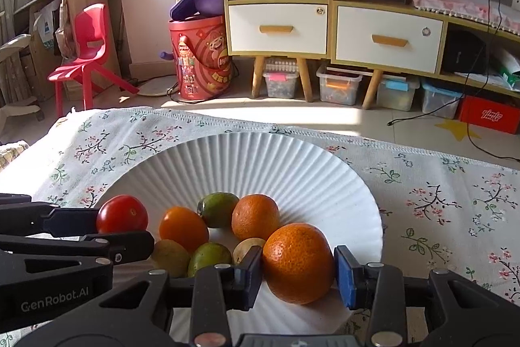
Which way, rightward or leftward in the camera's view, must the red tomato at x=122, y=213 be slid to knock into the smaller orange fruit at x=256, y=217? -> Rightward.
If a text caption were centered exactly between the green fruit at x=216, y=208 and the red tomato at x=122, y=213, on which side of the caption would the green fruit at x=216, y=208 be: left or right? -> Right.
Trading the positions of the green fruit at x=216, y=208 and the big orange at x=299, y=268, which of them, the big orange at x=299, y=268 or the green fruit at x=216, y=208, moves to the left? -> The big orange.
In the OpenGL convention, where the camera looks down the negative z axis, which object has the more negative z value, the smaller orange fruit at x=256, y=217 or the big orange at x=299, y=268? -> The smaller orange fruit.
